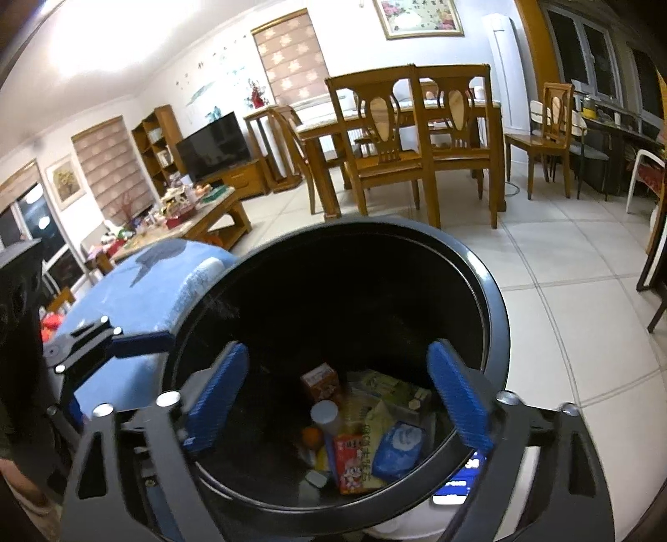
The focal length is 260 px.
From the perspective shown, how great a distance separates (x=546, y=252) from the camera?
3.814ft

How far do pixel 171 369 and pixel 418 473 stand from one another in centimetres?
22.4

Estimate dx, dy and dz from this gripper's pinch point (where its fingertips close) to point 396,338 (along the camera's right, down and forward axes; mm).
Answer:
(79, 39, 194)

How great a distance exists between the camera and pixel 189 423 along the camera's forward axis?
2.36 inches

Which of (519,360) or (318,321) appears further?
(519,360)

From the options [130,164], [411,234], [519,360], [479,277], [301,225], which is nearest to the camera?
[479,277]

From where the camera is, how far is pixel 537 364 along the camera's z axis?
754 millimetres

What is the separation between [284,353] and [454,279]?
9.46 inches

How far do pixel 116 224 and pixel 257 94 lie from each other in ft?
9.456

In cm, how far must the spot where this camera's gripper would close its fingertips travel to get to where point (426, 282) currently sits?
16.4

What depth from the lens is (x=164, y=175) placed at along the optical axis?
11.229ft

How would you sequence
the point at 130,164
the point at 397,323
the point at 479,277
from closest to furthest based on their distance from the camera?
1. the point at 479,277
2. the point at 397,323
3. the point at 130,164

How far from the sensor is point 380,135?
116.2 cm

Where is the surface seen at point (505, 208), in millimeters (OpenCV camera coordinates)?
(1289, -540, 1580)

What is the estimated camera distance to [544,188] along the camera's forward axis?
5.524ft

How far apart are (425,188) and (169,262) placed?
139.9cm

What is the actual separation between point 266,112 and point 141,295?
3058 mm

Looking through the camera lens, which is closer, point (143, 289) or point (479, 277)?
point (479, 277)

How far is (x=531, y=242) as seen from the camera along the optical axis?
4.136ft

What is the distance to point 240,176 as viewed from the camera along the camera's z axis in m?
3.155

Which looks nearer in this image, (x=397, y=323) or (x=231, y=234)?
(x=397, y=323)

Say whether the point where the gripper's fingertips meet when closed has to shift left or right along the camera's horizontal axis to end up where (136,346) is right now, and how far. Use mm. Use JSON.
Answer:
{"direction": "left", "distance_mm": 171}

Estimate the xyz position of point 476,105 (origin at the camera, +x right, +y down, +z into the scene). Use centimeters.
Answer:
(81.4, -100.4, 105.8)

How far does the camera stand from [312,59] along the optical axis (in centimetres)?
239.1

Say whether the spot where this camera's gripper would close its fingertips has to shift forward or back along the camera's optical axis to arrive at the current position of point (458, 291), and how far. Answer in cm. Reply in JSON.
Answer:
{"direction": "forward", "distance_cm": 8.9}

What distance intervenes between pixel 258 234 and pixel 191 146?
229.9 centimetres

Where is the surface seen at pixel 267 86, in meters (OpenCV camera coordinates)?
(-0.922, -2.643, 2.708)
